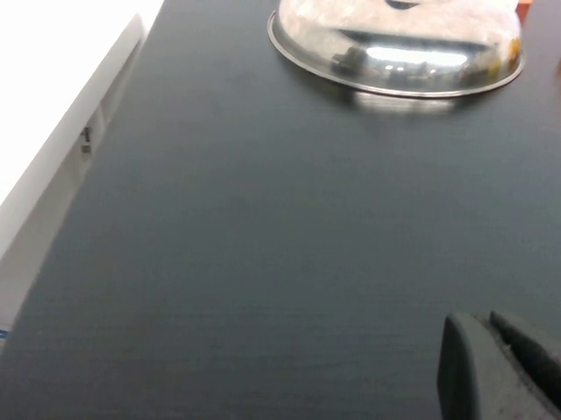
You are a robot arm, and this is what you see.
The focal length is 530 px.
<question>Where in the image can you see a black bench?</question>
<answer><264, 227></answer>
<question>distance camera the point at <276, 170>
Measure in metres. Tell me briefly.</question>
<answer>0.329 m.</answer>
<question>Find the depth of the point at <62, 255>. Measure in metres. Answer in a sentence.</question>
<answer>The point at <62, 255> sits about 0.267 m away.</answer>
